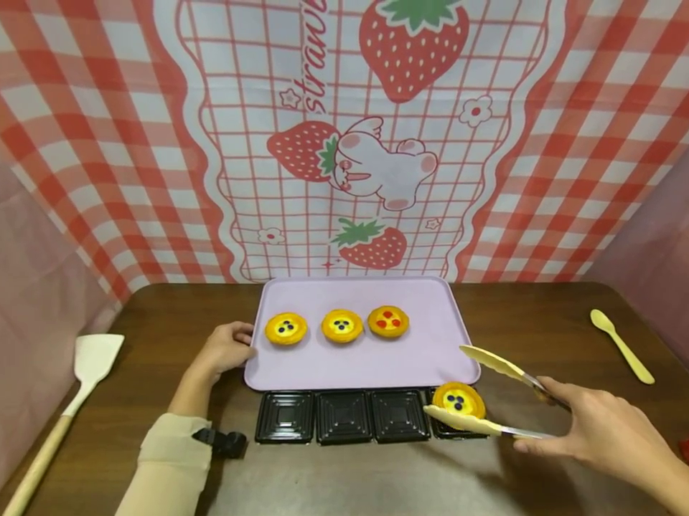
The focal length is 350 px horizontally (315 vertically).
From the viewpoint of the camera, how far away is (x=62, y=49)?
1.292 ft

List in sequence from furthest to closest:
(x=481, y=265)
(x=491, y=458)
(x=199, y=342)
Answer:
(x=481, y=265)
(x=199, y=342)
(x=491, y=458)

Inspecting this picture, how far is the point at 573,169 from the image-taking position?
55.7 centimetres

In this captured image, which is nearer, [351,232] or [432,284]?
[351,232]

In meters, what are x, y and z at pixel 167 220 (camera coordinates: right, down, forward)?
(-0.299, -0.071, 0.591)

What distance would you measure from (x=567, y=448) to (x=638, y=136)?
0.497m

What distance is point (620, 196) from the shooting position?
1.922ft

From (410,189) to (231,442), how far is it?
0.472 metres

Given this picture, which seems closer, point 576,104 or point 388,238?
point 576,104

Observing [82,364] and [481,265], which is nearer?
[82,364]

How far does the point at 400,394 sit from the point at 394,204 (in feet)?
1.099

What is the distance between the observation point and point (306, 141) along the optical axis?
48.6 cm

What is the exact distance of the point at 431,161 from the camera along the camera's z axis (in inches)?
20.48

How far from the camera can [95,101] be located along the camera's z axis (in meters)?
0.439

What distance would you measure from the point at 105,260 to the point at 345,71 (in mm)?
516

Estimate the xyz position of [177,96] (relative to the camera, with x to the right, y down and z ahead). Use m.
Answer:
(-0.206, -0.222, 0.431)

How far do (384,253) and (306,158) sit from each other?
261 millimetres

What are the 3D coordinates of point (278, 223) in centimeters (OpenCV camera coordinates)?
(-11.5, -6.7, 60.4)

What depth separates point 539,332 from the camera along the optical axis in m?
0.623

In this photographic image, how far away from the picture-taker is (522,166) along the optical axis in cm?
55.1

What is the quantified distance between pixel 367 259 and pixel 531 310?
1.111 feet

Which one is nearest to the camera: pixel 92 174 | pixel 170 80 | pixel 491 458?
pixel 170 80

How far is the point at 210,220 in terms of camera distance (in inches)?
23.16
